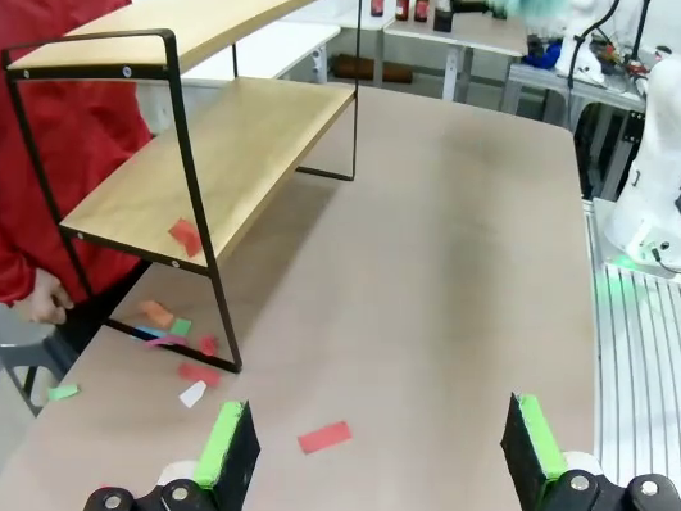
**What's the straight distance from the shelf seen at (205,123) over to the spot at pixel (314,134)? Use m. Roughly is fine.**
approximately 0.15 metres

**How much farther from the viewer is the spot at pixel (421,170) than the shelf seen at (205,123)? Use m. Roughly is fine.**
approximately 0.22 metres

**farther from camera: the spot at pixel (128,420) or the spot at pixel (89,484)?**
the spot at pixel (128,420)

**Along the viewing direction, how far away is the spot at pixel (36,185)? Use m. Roughly is fine.**
approximately 0.58 metres

**Looking at this photo, what's the depth of the spot at pixel (264,49)? Use m. Roughly is fine.**
approximately 1.32 metres

